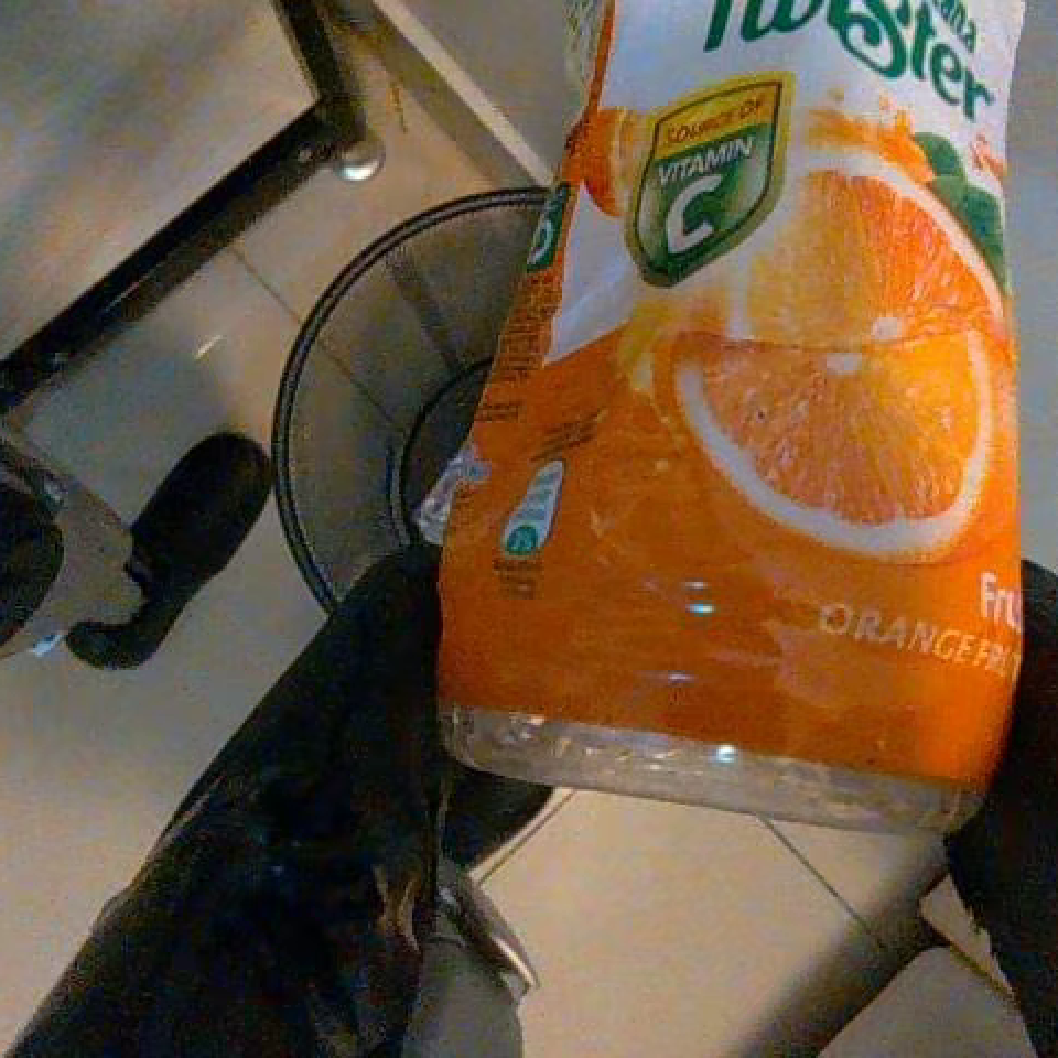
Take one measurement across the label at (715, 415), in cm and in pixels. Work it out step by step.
Physical size ≈ 5.2 cm
Opposite edges: (475, 415), (1017, 417)
Size in pixels = √((1017 − 475)² + (417 − 415)²) = 542 px
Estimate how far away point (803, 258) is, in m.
0.077
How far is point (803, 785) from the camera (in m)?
0.068
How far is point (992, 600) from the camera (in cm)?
7.2
